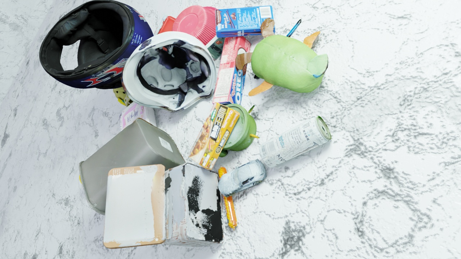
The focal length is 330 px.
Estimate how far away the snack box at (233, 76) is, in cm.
89.5
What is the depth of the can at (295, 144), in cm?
70.0
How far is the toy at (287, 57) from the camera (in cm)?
77.6
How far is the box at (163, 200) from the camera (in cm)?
74.9
